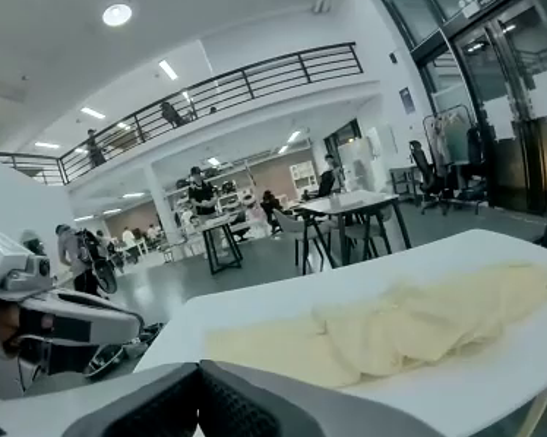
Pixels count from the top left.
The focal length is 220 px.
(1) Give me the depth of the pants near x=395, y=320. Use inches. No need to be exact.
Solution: 16 in
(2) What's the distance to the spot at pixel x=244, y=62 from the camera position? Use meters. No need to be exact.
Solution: 5.14 m
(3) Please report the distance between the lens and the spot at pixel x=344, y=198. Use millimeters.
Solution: 2258 mm
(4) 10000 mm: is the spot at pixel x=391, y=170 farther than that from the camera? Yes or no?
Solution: No
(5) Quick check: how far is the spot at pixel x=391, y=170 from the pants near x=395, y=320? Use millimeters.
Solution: 5168 mm
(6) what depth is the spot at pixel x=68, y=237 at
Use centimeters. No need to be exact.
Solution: 196 cm
